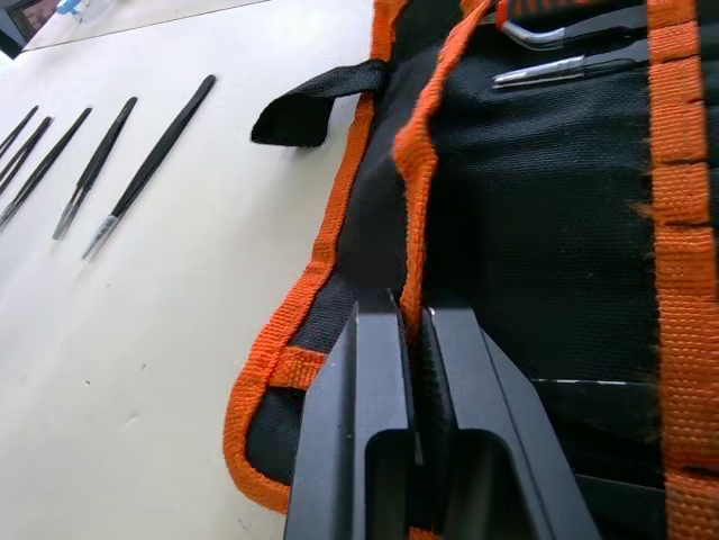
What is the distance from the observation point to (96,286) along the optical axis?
19.8 cm

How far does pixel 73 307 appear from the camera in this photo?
0.654ft

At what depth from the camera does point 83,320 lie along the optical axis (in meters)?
0.189

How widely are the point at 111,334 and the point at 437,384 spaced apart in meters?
0.152

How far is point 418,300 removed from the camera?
91 mm

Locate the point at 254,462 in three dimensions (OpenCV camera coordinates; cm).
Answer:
(-2.4, 4.6, 10.3)

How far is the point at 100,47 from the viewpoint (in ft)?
1.332

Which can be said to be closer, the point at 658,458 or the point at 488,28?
the point at 658,458

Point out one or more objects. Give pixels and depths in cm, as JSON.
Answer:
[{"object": "orange edging", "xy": [422, 156], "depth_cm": 10.7}]

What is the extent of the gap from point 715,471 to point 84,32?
0.579m

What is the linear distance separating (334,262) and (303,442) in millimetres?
77

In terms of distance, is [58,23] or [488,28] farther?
[58,23]

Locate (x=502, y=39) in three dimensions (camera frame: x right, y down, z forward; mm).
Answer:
(46, -72, 138)

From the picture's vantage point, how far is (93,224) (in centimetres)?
23.2

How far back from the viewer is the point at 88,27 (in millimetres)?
456

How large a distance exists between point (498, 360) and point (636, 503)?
0.033 meters

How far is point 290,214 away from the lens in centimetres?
16.2

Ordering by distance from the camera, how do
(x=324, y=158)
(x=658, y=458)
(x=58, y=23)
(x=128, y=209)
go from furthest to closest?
(x=58, y=23)
(x=128, y=209)
(x=324, y=158)
(x=658, y=458)
